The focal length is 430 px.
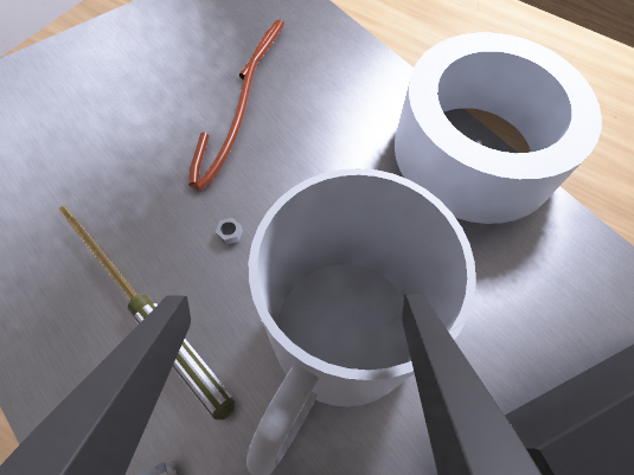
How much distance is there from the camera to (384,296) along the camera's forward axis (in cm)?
23.1

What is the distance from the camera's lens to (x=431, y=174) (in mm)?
241

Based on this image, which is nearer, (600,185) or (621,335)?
(621,335)

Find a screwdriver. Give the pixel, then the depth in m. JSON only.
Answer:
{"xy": [187, 357], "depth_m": 0.209}

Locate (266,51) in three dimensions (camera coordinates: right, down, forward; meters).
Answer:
(-0.037, -0.136, 0.315)

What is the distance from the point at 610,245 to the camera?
0.820ft

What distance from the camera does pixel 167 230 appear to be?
0.25 meters

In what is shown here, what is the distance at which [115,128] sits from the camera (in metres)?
0.29

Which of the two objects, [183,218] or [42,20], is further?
[42,20]

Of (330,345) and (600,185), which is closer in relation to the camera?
(330,345)

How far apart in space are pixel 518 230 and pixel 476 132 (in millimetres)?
77

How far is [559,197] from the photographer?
26.5cm

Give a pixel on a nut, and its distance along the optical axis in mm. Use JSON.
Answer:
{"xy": [225, 225], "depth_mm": 251}

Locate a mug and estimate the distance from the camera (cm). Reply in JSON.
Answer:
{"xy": [348, 291], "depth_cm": 23.2}

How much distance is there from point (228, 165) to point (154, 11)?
0.523 ft

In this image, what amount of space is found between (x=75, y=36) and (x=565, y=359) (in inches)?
15.32

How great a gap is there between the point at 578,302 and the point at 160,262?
0.776ft

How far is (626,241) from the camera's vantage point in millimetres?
251

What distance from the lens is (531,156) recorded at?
0.719ft

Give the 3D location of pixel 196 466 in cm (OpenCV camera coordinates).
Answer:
(-5.6, 10.5, 19.9)
